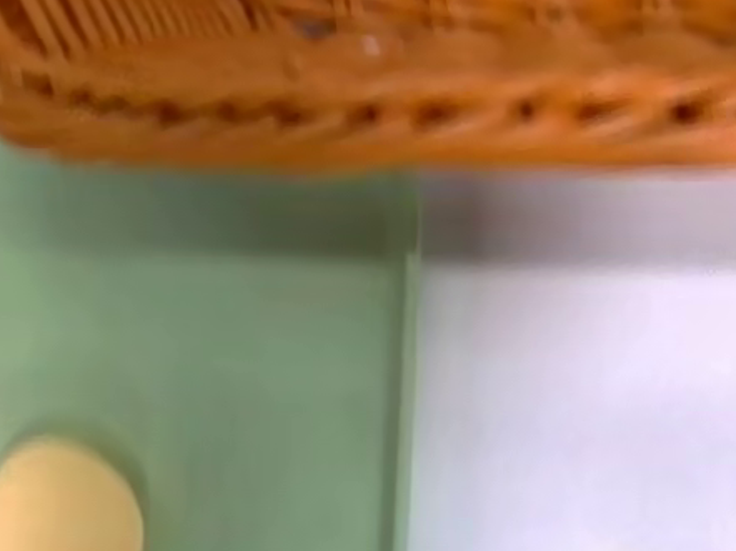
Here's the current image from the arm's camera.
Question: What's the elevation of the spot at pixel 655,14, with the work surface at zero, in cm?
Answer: around 1.6 cm

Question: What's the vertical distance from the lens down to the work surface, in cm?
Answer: around 25.9 cm

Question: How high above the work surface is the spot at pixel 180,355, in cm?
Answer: around 0.0 cm

